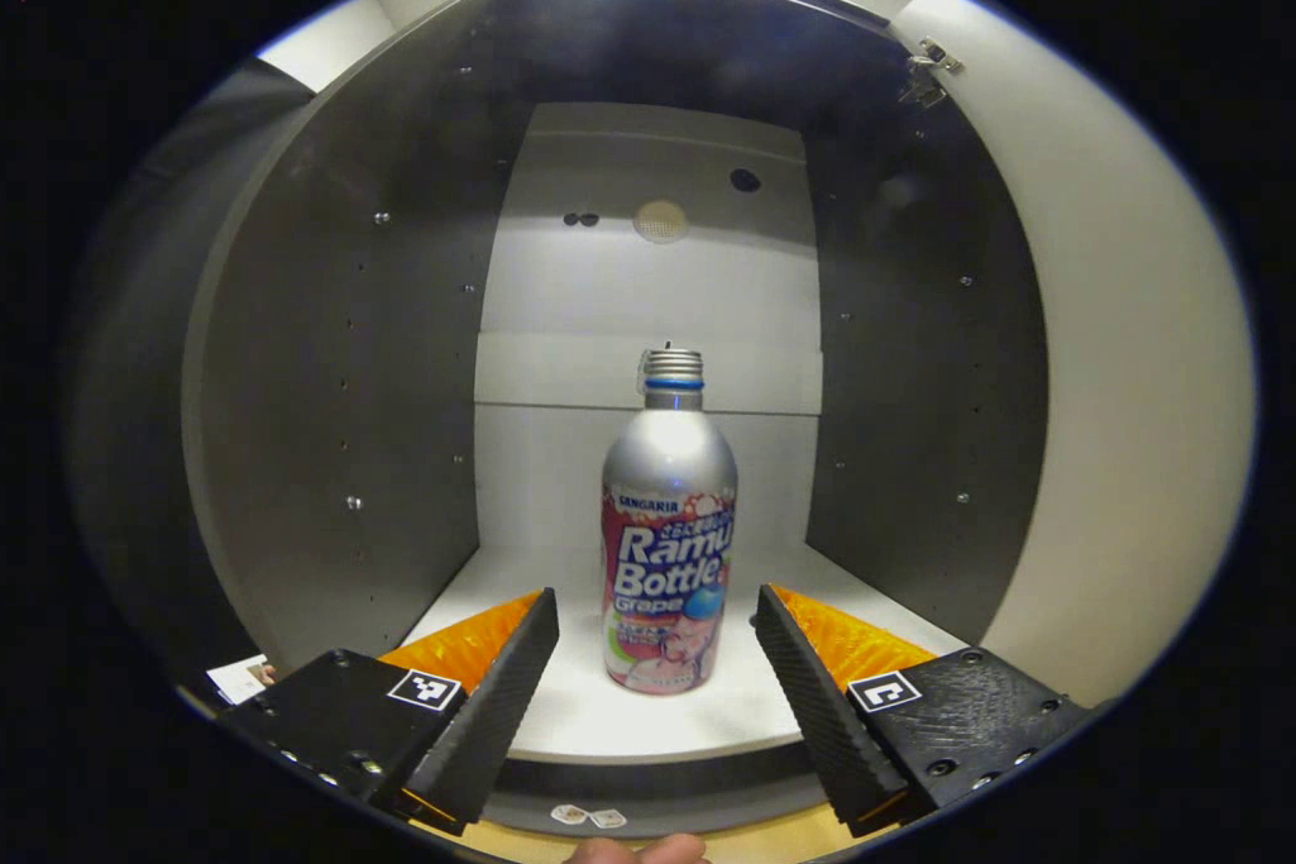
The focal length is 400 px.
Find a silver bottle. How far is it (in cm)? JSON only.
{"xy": [670, 539], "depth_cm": 14.9}
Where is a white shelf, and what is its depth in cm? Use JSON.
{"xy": [577, 715], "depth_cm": 13.5}
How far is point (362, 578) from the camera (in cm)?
14.3
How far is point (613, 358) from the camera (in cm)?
33.9
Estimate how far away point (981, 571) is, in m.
0.171
